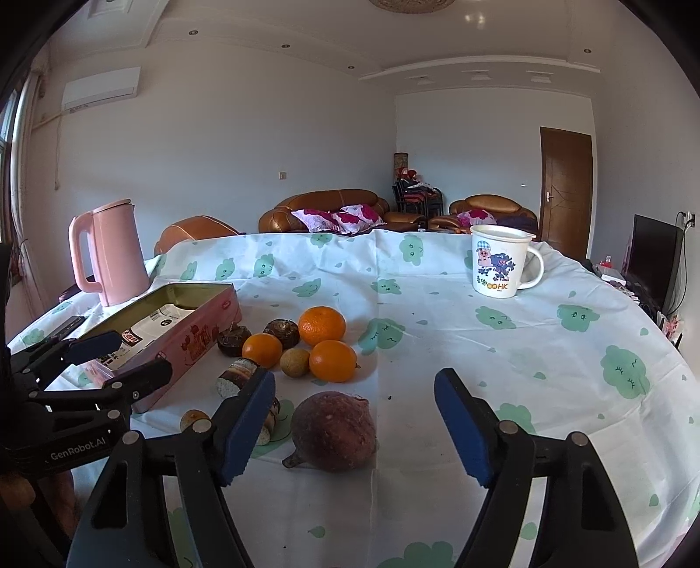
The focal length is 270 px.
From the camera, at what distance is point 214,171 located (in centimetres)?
217.6

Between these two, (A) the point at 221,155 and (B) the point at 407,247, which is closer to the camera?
(B) the point at 407,247

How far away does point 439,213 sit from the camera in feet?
13.345

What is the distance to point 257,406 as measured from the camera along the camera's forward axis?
84 mm

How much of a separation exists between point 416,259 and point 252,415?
427 mm

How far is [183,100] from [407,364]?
2969 mm

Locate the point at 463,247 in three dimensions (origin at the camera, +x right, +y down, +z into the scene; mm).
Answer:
(205, -100, 462)

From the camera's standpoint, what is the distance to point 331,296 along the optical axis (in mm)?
380

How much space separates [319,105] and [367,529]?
3.901 m

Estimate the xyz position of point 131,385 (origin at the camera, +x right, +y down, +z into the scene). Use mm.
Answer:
(-124, 47, 106)

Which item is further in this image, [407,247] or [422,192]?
[422,192]

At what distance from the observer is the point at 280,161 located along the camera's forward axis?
272.8 centimetres

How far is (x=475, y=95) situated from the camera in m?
3.035

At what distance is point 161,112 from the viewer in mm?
1524

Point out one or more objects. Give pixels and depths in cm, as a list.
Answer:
- brown root (334, 430): 12.5 cm

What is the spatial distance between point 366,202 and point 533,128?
2.937 metres

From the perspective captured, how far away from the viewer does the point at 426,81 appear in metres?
3.068
